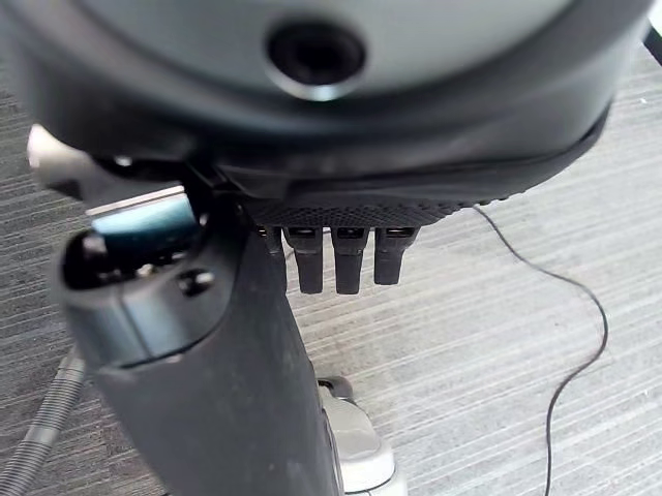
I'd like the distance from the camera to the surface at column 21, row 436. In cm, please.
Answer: about 51.9 cm
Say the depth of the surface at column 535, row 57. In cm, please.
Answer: about 5.1 cm
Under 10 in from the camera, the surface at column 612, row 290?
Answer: no
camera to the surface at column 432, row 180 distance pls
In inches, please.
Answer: about 2.6 in
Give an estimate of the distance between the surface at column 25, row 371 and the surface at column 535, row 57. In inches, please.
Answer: about 31.1 in
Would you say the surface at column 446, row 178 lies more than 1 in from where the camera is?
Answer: yes
